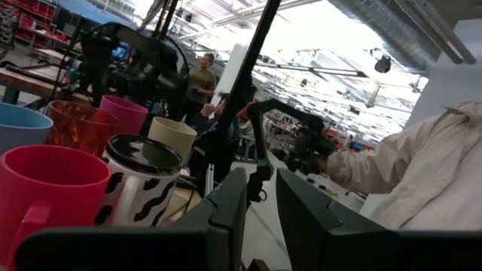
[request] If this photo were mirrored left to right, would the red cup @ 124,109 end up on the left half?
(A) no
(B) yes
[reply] A
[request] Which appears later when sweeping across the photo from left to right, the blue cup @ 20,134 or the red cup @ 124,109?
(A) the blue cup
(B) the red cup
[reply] B
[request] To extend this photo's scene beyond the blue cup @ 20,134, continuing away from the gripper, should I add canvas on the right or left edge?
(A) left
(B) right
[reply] A
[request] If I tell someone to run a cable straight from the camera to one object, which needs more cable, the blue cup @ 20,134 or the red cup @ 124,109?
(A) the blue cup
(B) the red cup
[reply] B
